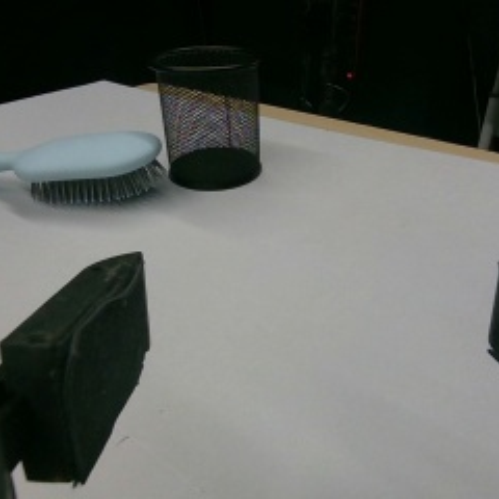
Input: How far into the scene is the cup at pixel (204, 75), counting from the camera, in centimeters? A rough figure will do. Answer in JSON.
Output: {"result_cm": 33}
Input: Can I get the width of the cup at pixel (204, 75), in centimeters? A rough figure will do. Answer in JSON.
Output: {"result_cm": 7}
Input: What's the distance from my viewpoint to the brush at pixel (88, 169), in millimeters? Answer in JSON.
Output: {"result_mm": 333}
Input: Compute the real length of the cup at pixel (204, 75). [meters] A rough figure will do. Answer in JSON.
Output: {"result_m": 0.13}
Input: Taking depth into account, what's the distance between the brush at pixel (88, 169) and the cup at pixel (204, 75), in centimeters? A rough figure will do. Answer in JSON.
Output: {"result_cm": 11}
